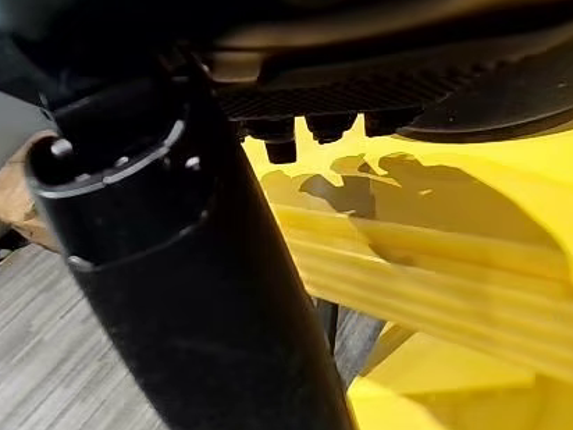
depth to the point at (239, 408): 2.5 in
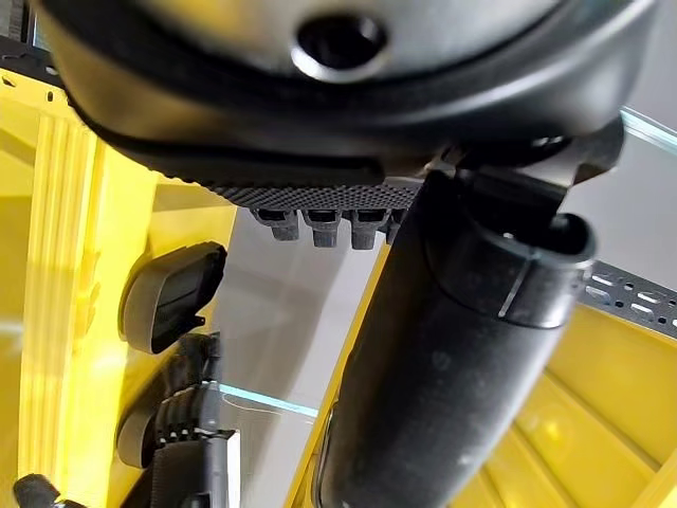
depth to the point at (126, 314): 15.8 in
